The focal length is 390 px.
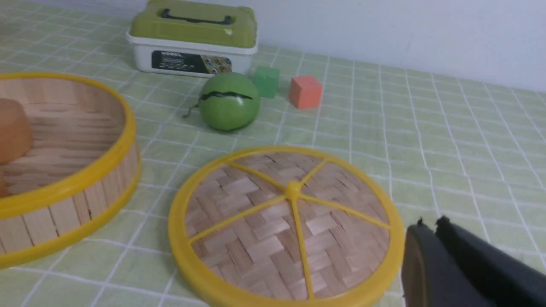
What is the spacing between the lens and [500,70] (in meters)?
0.697

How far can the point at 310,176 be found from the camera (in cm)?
40.8

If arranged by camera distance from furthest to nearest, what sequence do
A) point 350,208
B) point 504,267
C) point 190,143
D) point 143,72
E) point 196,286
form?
point 143,72
point 190,143
point 350,208
point 196,286
point 504,267

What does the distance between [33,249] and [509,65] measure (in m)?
0.757

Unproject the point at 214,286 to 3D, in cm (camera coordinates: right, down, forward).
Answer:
(-4.7, 10.2, 30.5)

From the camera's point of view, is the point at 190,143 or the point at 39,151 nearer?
the point at 39,151

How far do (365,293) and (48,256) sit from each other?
0.272 meters

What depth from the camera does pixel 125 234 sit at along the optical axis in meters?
0.365

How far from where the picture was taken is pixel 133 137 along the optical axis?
15.30 inches

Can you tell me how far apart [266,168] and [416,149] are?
0.223 metres

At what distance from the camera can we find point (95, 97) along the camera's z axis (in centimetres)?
44.7

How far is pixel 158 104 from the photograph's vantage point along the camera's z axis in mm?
552

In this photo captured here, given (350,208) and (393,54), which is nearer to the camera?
(350,208)

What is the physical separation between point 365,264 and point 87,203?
0.244 meters

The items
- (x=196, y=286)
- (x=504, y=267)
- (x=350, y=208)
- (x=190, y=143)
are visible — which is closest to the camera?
(x=504, y=267)

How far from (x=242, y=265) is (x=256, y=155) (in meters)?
0.154

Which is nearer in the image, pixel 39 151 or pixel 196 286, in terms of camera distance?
pixel 196 286

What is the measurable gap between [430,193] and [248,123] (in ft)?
0.771

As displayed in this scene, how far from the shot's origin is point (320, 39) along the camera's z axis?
2.421ft

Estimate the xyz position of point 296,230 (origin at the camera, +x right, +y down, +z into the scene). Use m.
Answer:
(0.020, 0.066, 0.346)

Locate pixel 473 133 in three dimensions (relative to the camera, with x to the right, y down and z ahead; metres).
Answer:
(0.288, -0.034, 0.562)

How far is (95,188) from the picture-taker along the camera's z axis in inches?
13.26

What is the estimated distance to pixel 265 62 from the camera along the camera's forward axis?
69.7 centimetres
